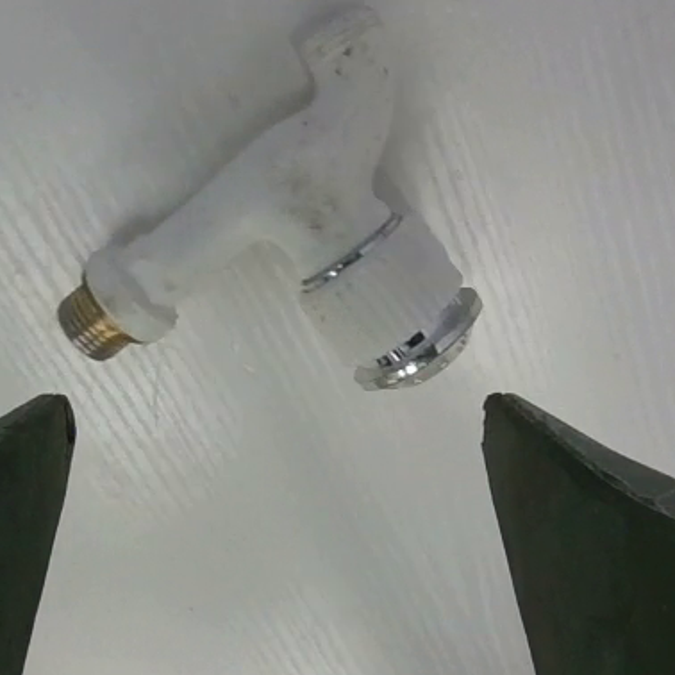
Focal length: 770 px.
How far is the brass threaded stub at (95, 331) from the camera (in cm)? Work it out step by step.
Physical span ≈ 1.9 cm
Opposite edges: (66, 298), (115, 354)
Apparent span = √((115 − 66)² + (354 − 298)²) = 74 px
Distance = focal length × physical span / apparent span = 770 × 1.9 / 74 = 19.8 cm
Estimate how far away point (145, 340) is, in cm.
19.9
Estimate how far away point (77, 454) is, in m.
0.236
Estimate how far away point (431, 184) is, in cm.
20.7
